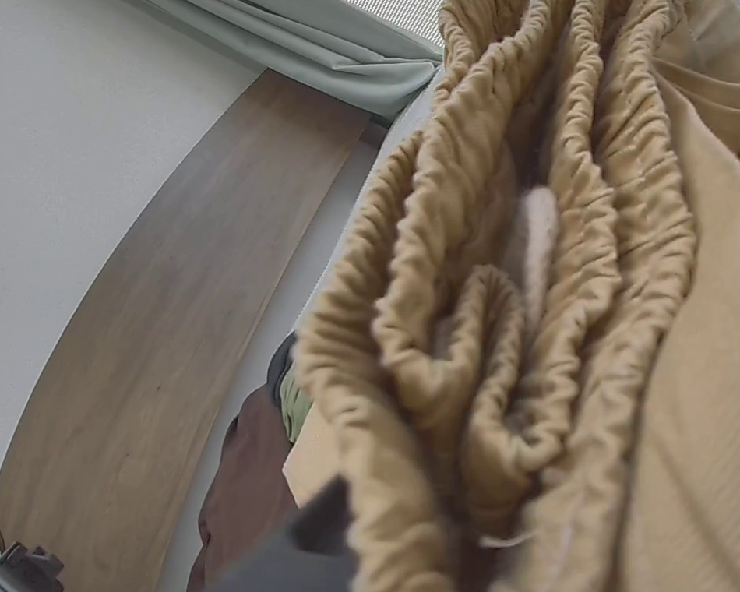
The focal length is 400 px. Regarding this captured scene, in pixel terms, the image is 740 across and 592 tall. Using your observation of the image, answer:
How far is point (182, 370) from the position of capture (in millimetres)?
911

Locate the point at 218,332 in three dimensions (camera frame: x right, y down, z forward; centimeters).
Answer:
(-34.9, 9.0, 95.9)

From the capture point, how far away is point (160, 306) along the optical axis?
3.072ft

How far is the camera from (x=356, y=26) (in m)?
0.982

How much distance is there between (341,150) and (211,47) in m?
0.596

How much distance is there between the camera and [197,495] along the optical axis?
84.2cm

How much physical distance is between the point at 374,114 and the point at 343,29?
0.306 m

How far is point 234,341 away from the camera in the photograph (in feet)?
3.156

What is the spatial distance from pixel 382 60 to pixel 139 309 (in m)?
0.894

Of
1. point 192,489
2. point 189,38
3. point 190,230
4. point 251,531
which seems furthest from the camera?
point 189,38

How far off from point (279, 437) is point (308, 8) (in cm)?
107.4

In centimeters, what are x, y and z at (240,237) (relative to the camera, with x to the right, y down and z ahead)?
(-33.2, -13.6, 103.9)

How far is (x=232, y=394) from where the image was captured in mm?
936

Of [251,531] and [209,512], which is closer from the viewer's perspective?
[251,531]

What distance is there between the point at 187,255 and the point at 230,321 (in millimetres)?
191

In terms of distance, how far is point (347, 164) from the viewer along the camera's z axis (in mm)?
1193

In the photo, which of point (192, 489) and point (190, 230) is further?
point (190, 230)

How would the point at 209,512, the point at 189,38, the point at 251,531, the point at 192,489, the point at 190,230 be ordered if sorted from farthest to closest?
the point at 189,38 > the point at 190,230 > the point at 192,489 > the point at 209,512 > the point at 251,531

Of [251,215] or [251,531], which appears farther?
[251,215]

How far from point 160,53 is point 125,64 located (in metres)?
0.117

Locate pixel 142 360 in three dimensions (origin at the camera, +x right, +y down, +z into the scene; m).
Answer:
(-0.505, 0.155, 0.891)

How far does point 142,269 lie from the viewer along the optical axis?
3.112ft

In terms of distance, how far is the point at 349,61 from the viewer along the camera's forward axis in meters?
1.043
